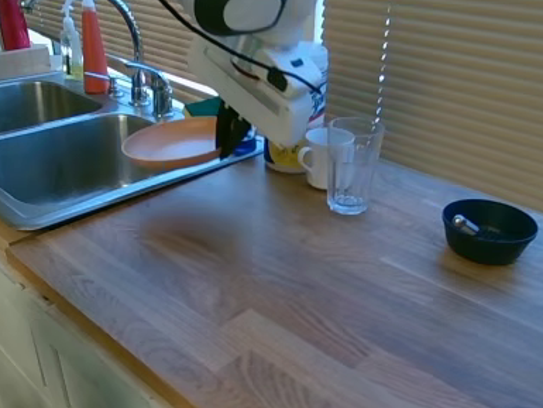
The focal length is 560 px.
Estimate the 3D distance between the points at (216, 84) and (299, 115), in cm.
14.0
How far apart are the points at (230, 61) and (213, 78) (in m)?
0.04
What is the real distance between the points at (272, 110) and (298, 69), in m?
0.06
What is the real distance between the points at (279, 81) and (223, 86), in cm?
11.4
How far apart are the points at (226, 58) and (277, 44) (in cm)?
9.9
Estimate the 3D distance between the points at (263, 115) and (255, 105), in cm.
1.6
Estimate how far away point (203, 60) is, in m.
0.75
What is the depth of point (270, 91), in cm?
68.6
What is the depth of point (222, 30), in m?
0.58
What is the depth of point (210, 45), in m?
0.74
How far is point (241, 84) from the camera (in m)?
0.73
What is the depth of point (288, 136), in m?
0.70
